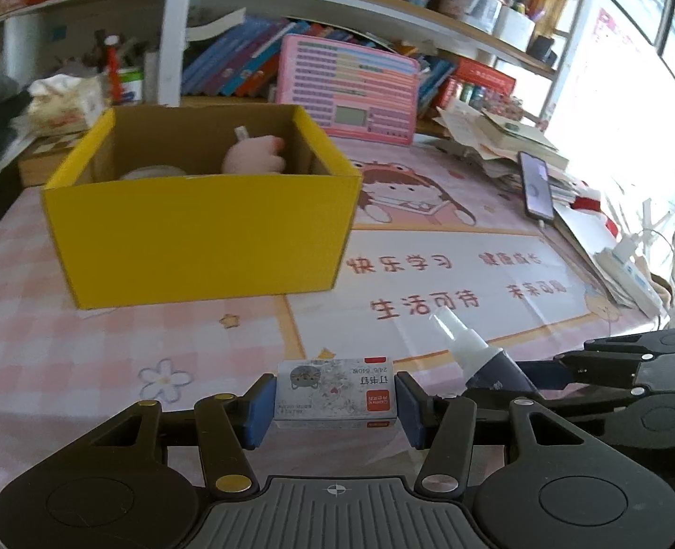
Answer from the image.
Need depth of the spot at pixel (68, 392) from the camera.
19.1 cm.
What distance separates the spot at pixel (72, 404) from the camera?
18.6 cm.
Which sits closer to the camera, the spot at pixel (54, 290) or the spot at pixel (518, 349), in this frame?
The spot at pixel (54, 290).
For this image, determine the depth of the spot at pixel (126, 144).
35.2 cm.
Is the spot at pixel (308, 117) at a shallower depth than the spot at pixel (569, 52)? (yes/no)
Yes.
